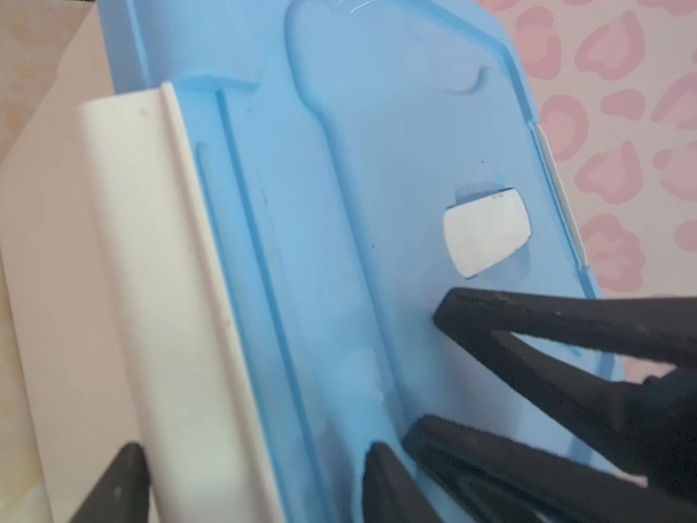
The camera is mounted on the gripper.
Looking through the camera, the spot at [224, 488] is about 8.3 cm away.
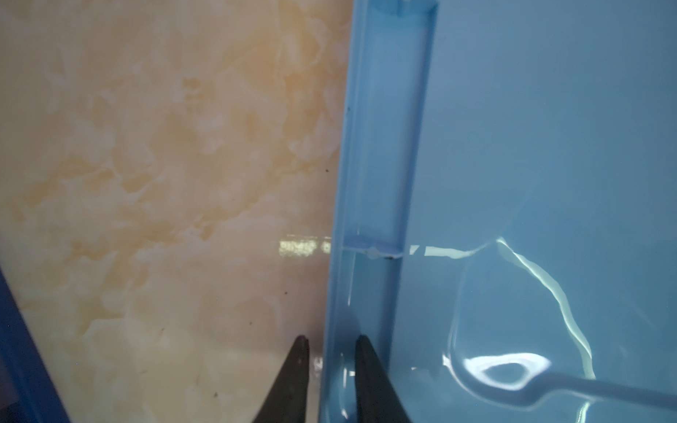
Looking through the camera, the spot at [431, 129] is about 8.1 cm away.
